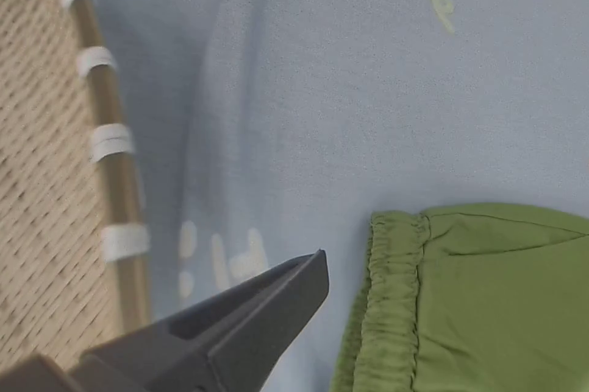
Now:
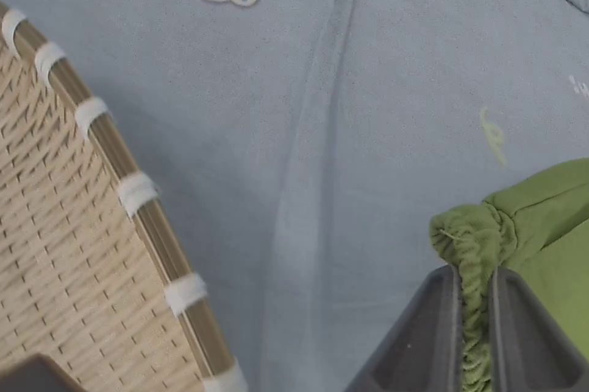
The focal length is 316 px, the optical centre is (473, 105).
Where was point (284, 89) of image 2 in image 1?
out of view
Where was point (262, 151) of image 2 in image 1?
[203, 5]
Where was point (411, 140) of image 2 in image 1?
out of view
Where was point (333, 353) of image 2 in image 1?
[255, 186]
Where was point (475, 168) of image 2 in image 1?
[418, 30]
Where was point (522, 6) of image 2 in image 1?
out of view
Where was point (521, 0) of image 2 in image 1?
out of view
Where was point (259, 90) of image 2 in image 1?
out of view
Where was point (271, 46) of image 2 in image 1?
out of view
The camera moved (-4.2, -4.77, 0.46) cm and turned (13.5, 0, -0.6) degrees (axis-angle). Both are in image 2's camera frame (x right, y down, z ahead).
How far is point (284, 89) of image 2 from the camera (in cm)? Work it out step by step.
In image 1: out of view, so can't triangulate
Depth ≈ 16.7 cm
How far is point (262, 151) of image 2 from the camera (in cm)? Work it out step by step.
In image 1: (203, 5)
Lens distortion: too large to triangulate
Depth ≈ 14.4 cm
